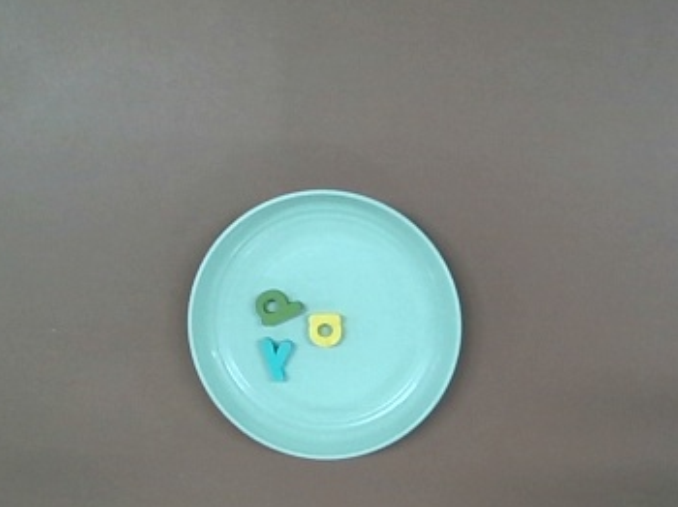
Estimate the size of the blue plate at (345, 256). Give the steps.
Actual span: about 19.9 cm
Opposite edges: (188, 324), (462, 324)
Span in the image = 462 - 188 = 274 px
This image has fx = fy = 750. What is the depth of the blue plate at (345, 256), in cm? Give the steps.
Depth = focal length * actual span / span in the image = 750 * 19.9 / 274 = 54.5 cm
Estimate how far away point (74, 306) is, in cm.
57.3
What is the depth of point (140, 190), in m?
0.556
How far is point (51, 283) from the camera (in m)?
0.570
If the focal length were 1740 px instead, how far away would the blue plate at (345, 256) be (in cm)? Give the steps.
Depth = focal length * actual span / span in the image = 1740 * 19.9 / 274 = 126.4 cm
